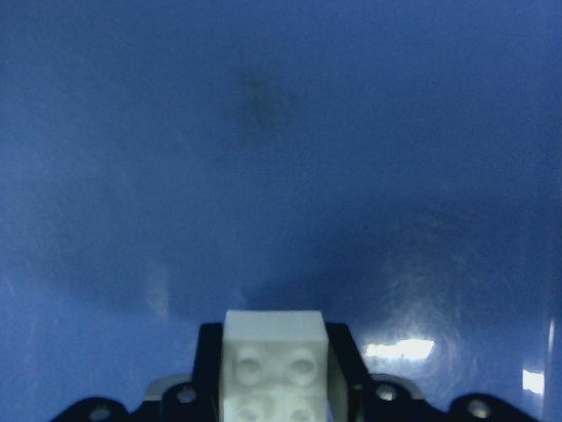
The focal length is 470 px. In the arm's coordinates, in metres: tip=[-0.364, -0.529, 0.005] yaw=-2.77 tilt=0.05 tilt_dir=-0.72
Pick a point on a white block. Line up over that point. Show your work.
White block: pixel (274, 361)
Spot straight below the gripper: (277, 347)
Error right in the image ≈ -0.001 m
Error up in the image ≈ 0.003 m
Image right, in the arm's axes = (cos(yaw), sin(yaw)) = (cos(-2.77), sin(-2.77)) = (-0.932, -0.363)
Image up, in the arm's axes = (-sin(yaw), cos(yaw)) = (0.363, -0.932)
Move = error right * image right + error up * image up = -0.001 * (-0.932, -0.363) + 0.003 * (0.363, -0.932) = (0.002, -0.002) m
Target = tip + move = (-0.364, -0.529) + (0.002, -0.002) = (-0.362, -0.531) m
Length of the move = sqrt(0.002^2 + (-0.002)^2) = 0.003 m
Lined up before the move (within 0.02 m)? 0.003 < 0.02, so yes
